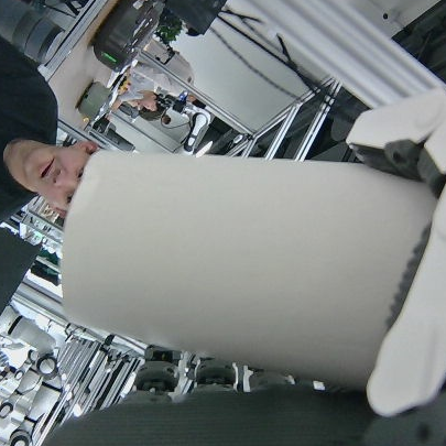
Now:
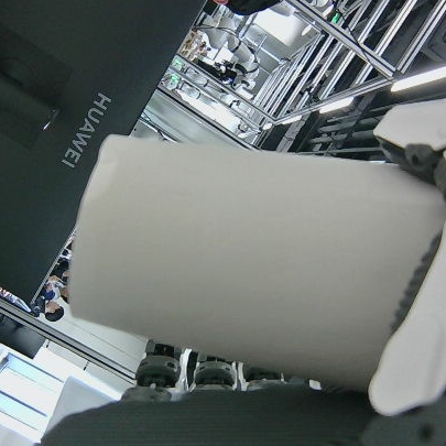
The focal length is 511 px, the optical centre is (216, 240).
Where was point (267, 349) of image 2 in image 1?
moved
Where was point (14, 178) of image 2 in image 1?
out of view
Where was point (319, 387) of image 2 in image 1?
moved
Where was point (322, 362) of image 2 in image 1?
moved
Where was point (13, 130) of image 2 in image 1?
out of view
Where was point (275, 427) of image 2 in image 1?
on the gripper
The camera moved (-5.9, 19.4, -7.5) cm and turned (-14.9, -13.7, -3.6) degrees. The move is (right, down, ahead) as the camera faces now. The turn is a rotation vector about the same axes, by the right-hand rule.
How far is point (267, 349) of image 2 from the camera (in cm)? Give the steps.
In image 1: it moved, so can't triangulate
Estimated depth ≈ 13.1 cm
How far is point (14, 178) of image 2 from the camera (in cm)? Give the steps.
In image 1: out of view, so can't triangulate
Estimated depth ≈ 68.9 cm
